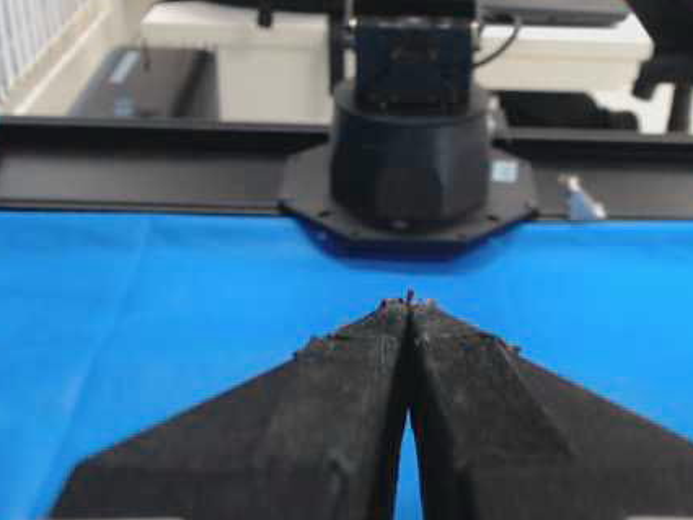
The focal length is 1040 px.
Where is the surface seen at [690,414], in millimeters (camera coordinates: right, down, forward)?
(201, 90, 596)

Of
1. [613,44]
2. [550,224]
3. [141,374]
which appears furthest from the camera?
[613,44]

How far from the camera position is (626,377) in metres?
0.631

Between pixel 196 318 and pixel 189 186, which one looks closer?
pixel 196 318

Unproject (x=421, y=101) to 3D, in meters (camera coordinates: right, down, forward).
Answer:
(0.049, -0.103, 0.673)

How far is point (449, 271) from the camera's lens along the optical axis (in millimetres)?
746

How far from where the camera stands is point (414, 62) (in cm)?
64.6

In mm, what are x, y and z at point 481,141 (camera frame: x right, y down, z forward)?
(93, -82, 713)

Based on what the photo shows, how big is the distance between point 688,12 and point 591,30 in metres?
0.633

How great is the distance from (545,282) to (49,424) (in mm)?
347

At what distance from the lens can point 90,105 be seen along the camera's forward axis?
4.042 feet

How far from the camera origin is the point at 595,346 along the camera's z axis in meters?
0.661

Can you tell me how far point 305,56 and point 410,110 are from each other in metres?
0.742

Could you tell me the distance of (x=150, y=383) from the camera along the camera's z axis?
64.2cm

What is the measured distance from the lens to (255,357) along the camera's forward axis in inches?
26.13

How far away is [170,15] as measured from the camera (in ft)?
4.651

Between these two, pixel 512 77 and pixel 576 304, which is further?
pixel 512 77

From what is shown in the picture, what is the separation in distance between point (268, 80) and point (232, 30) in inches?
3.23

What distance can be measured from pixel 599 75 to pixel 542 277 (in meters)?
0.687

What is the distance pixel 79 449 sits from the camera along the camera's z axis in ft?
1.940

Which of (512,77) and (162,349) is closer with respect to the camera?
(162,349)

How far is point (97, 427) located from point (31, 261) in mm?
214

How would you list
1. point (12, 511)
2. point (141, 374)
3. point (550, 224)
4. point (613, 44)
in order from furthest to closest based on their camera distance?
point (613, 44)
point (550, 224)
point (141, 374)
point (12, 511)
